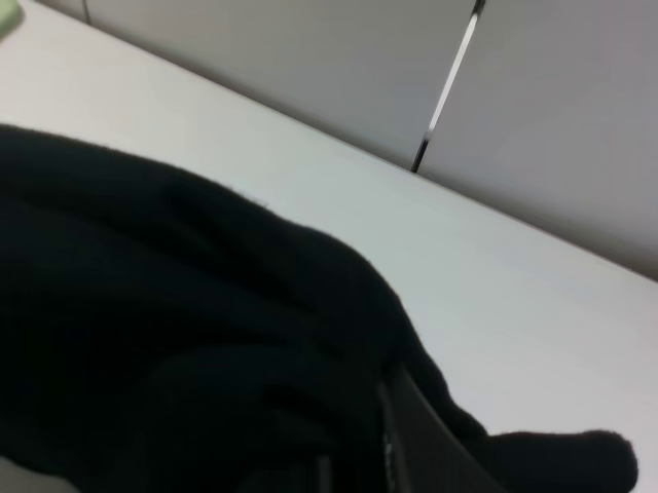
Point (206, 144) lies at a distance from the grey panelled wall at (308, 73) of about 0.129 metres.
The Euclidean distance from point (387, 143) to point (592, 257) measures 0.246 metres.
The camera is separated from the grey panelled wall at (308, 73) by 0.647 metres.
